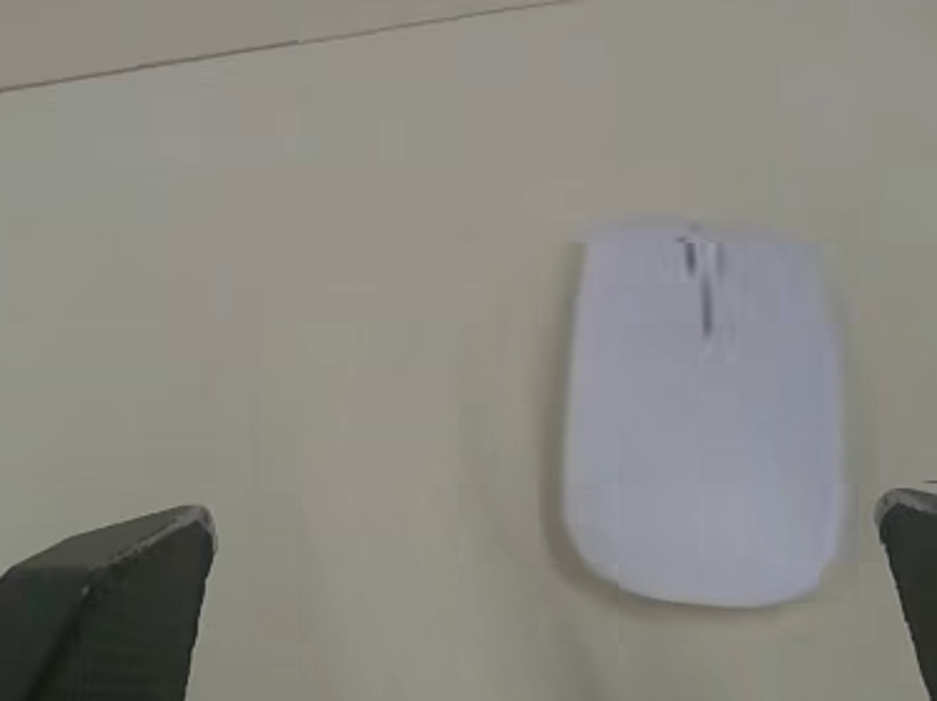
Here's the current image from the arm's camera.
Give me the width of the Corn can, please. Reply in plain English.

I can't answer that: there isn't a Corn can in the photo.

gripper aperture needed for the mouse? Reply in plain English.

Something like 5.6 cm.

